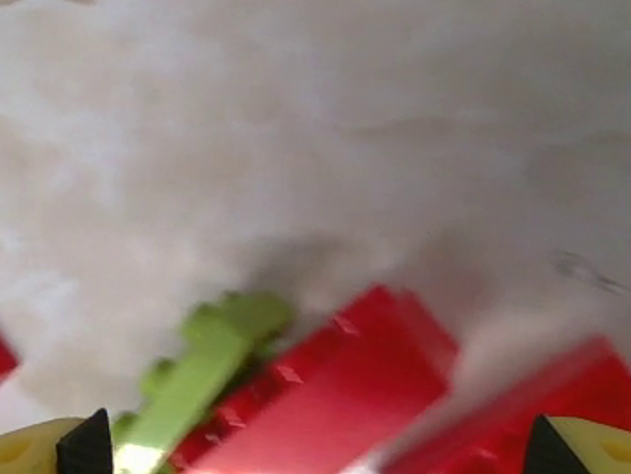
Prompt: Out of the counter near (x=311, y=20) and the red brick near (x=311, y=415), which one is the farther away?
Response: The counter is deeper.

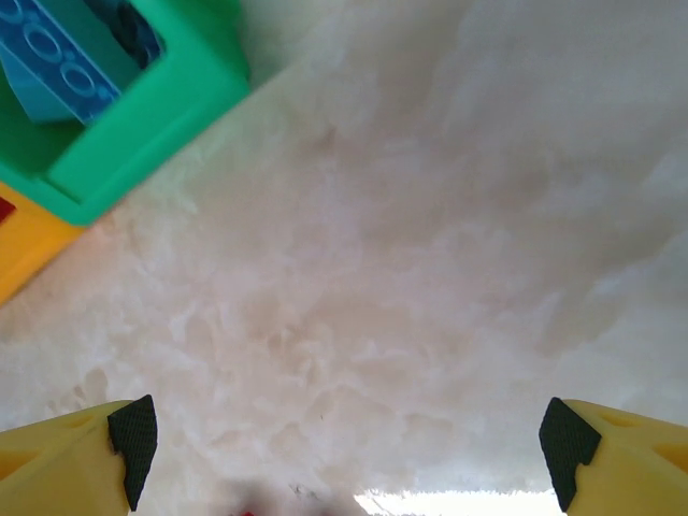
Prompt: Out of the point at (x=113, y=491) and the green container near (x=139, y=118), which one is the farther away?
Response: The green container near (x=139, y=118) is deeper.

